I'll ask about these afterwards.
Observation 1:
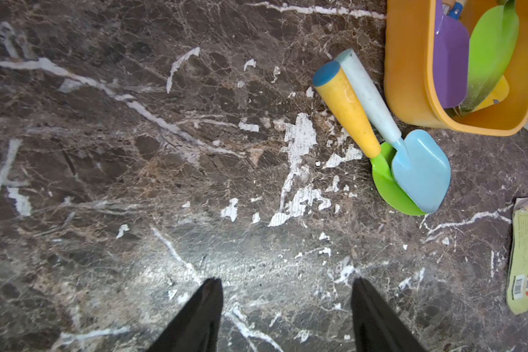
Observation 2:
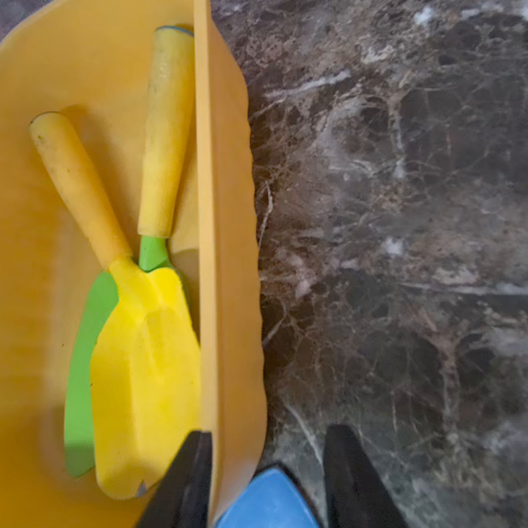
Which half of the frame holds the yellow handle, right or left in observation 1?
Right
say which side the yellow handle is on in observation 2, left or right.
Left
